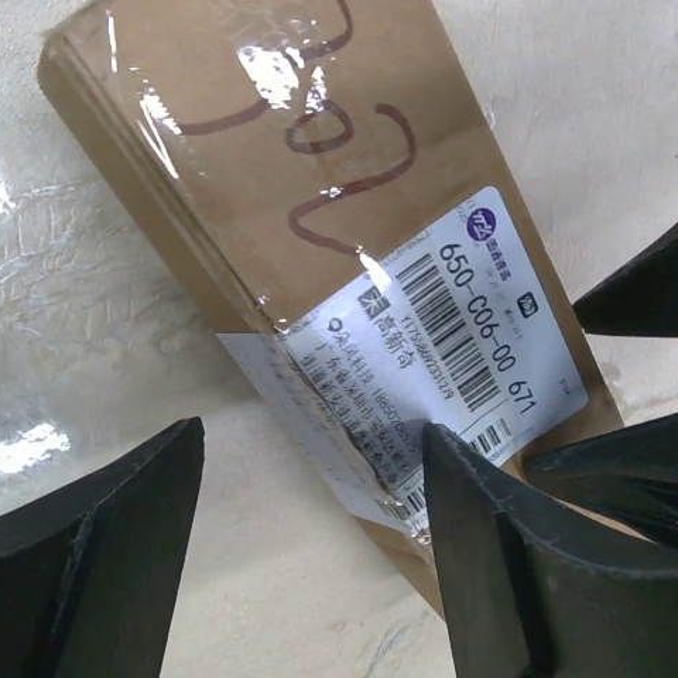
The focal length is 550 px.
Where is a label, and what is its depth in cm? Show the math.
Pixel: (447, 335)
Endpoints: (346, 427), (538, 283)
Span in the image = sqrt((538 - 346)^2 + (427 - 283)^2) = 240 px
Real span ≈ 6.4 cm
Distance from the camera = focal length * real span / span in the image = 550 * 6.4 / 240 = 14.7 cm
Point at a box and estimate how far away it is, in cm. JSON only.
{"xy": [301, 154], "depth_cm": 11.9}
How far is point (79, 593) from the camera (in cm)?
7.7
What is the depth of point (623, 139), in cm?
23.2
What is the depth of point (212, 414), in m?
0.20
